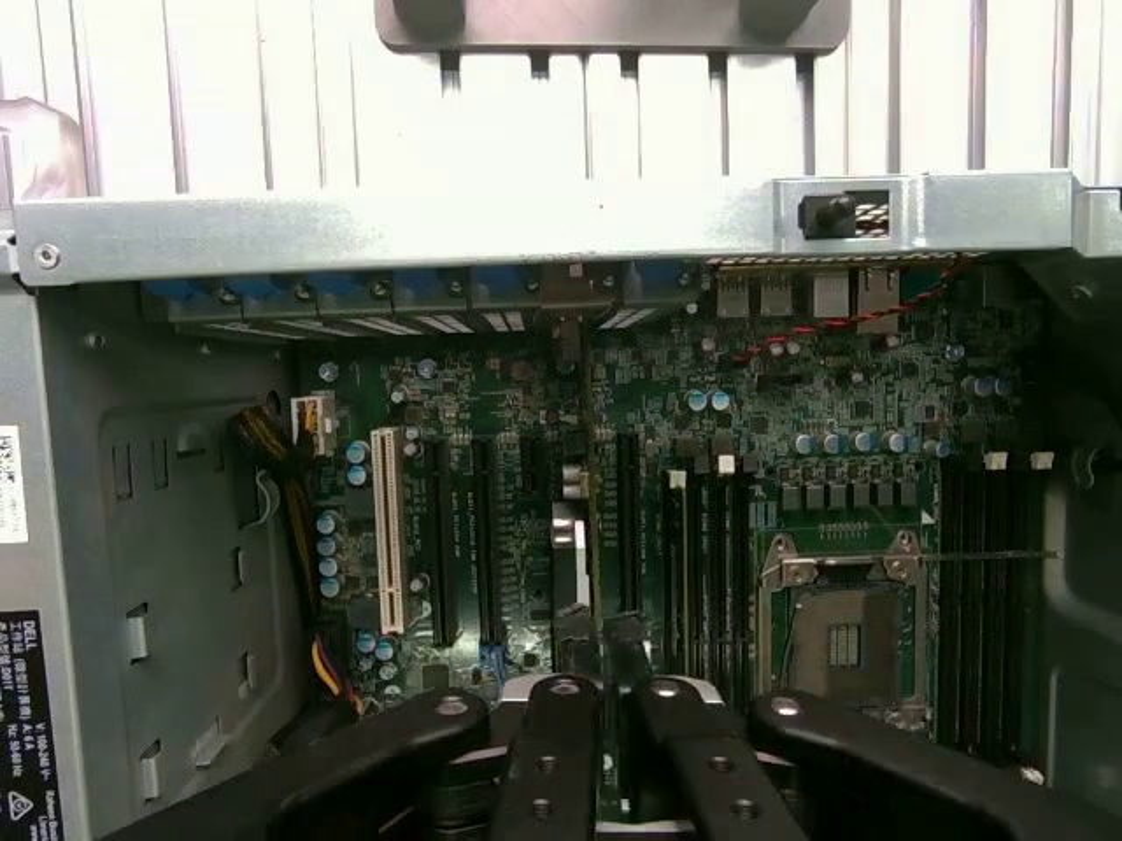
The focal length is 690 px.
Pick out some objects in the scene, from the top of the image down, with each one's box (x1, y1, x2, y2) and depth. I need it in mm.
- clear plastic object: [0, 98, 86, 207]; 281 mm
- green motherboard: [293, 268, 1045, 736]; 284 mm

